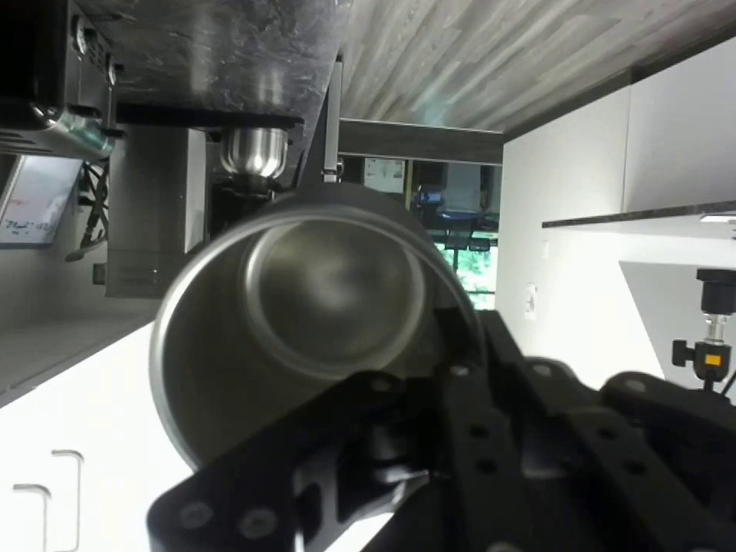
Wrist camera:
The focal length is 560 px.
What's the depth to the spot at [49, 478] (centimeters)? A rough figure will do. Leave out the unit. 52
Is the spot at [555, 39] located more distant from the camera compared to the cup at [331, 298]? Yes
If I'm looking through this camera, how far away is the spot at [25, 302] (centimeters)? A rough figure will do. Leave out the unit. 120
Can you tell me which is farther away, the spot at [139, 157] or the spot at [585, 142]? spot at [585, 142]
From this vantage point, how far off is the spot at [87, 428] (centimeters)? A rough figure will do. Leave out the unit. 61
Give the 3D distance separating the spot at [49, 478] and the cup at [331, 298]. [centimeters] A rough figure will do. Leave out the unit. 45
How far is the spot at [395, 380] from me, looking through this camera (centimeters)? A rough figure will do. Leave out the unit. 12
